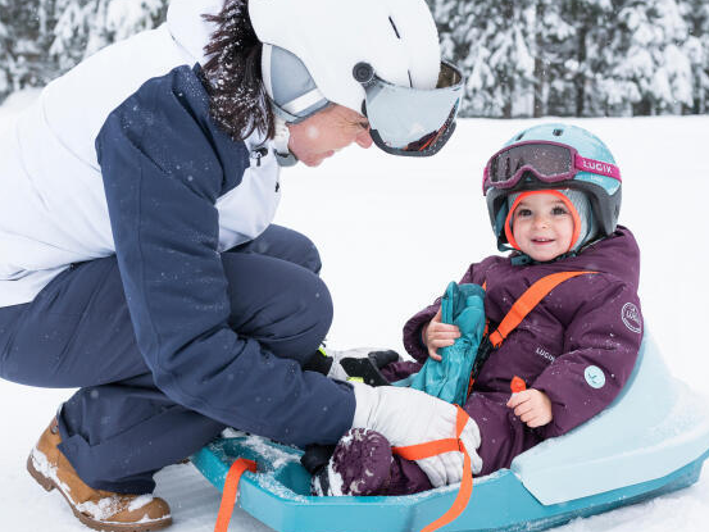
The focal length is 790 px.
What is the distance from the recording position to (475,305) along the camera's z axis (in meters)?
2.49

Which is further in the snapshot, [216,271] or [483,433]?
[483,433]

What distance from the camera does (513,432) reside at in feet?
6.87

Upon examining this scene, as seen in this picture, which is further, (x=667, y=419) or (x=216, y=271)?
(x=667, y=419)

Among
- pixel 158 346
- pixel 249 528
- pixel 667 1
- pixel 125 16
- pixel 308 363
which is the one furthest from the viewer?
pixel 667 1

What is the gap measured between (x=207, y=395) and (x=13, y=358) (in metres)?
0.62

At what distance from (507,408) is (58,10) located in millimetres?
14675

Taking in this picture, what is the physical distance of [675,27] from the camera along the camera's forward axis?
50.2 ft

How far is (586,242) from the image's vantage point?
2.55 meters

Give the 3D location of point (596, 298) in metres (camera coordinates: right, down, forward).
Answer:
(0.71, 0.09, 2.30)

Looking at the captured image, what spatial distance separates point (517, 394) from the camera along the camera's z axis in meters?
2.03

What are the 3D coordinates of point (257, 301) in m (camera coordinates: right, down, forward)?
(-0.25, 0.09, 1.98)

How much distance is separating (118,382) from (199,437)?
0.83 ft

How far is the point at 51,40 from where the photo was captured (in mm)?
18634

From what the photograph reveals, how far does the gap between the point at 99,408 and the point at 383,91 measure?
108 centimetres

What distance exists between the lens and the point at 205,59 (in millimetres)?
1708

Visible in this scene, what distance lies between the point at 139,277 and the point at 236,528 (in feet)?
2.45

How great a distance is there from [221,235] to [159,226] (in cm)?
48

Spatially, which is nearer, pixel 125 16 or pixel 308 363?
pixel 308 363

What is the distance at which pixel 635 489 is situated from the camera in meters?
2.04

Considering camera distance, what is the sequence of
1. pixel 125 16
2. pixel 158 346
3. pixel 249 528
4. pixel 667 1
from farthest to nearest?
1. pixel 667 1
2. pixel 125 16
3. pixel 249 528
4. pixel 158 346

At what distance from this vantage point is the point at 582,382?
2036 mm

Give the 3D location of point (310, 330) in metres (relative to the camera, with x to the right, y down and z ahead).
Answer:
(-0.12, 0.17, 2.09)
